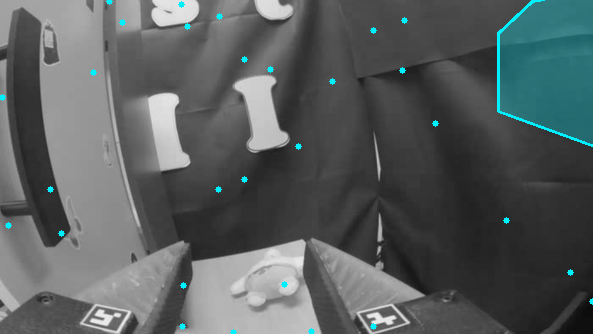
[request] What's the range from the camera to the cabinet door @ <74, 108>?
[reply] Around 21.9 cm.
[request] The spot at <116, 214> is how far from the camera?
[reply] Around 30.5 cm.
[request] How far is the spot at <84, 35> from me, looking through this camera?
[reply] Around 23.2 cm.
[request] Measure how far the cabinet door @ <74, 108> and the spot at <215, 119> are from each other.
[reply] Around 67.5 cm.
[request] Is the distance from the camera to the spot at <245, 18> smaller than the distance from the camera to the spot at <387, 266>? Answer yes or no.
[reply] Yes.
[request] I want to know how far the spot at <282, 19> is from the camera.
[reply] Around 89.8 cm.
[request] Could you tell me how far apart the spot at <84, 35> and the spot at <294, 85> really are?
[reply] Around 76.2 cm.
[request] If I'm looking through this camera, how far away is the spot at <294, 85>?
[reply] Around 93.1 cm.
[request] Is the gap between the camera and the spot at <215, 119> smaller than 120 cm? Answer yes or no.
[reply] Yes.
